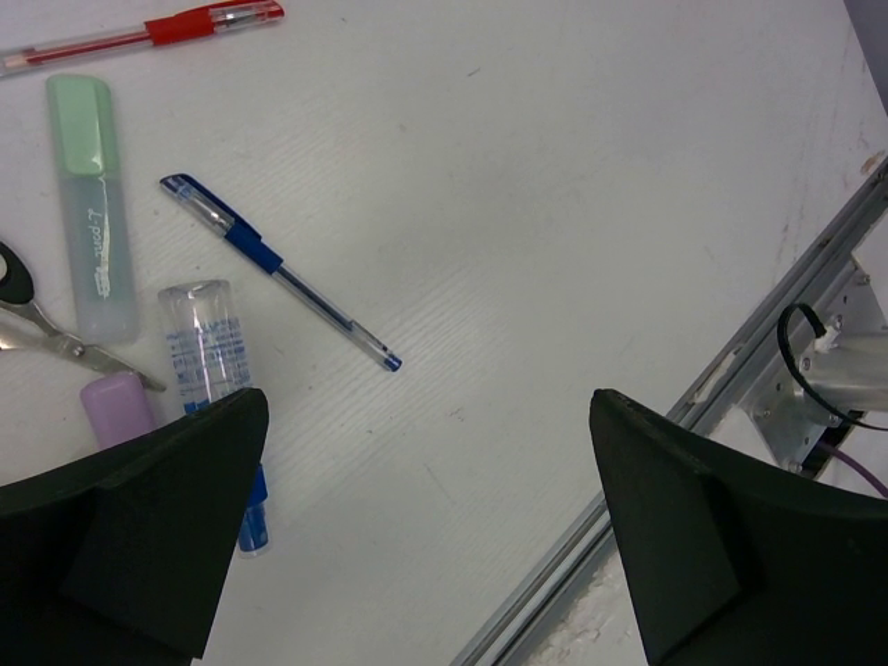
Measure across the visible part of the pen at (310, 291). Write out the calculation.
Real span ~ 14.8 cm
Opposite edges: (169, 176), (400, 364)
Apparent span = sqrt((400 - 169)**2 + (364 - 176)**2) = 298 px
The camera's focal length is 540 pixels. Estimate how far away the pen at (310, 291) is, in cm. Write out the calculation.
Distance from the camera = focal length * real span / apparent span = 540 * 14.8 / 298 = 26.8 cm
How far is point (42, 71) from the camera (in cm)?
23.5
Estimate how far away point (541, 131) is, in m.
0.350
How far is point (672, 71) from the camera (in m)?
0.401
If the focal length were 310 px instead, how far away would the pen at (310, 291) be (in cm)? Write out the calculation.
Distance from the camera = focal length * real span / apparent span = 310 * 14.8 / 298 = 15.4 cm
